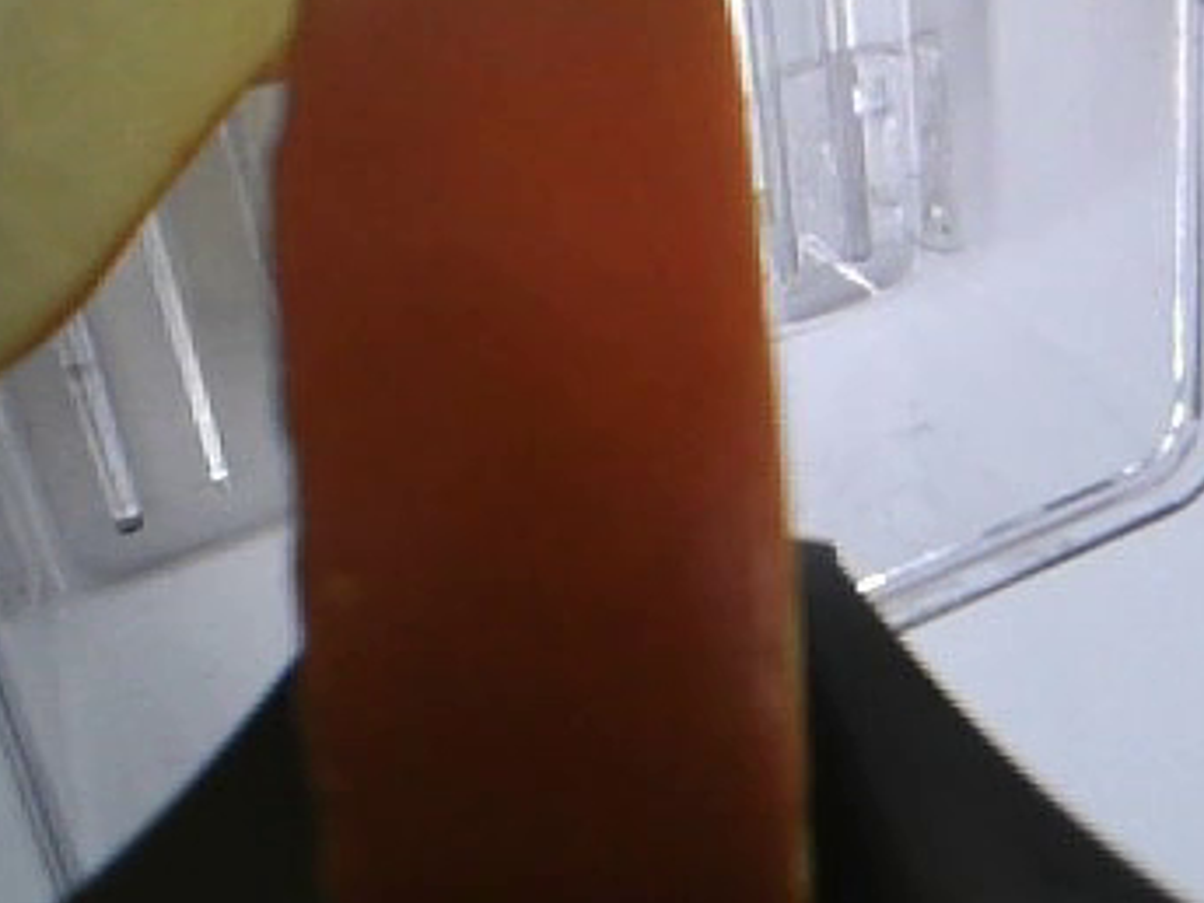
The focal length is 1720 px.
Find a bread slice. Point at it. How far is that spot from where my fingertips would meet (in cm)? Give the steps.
Where the fingertips would meet: at (583, 664), depth ~ 12.1 cm
Bread slice: at (540, 323), depth ~ 6.4 cm
Ahead = object depth - fingertip depth = 6.4 - 12.1 = -5.7 cm
Right of the fingertips ~ -0.2 cm
Down from the fingertips ~ -2.7 cm
Total distance = sqrt(ahead**2 + right**2 + down**2) = sqrt((-5.7)**2 + (-0.2)**2 + (-2.7)**2) = 6.3 cm
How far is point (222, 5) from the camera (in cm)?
12.8
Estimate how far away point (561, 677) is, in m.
0.07
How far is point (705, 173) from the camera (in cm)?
6.6
